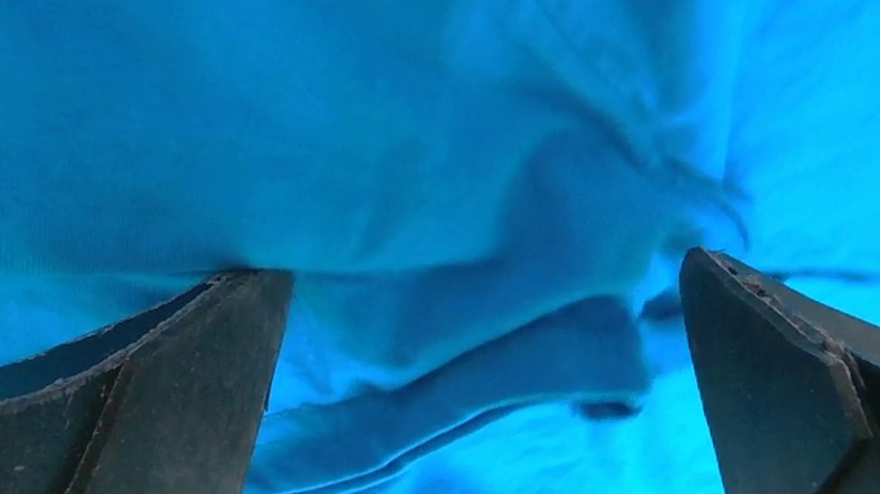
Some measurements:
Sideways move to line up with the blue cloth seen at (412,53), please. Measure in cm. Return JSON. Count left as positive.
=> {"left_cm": 1.5}
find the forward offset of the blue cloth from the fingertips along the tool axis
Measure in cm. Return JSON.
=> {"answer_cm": 2.2}
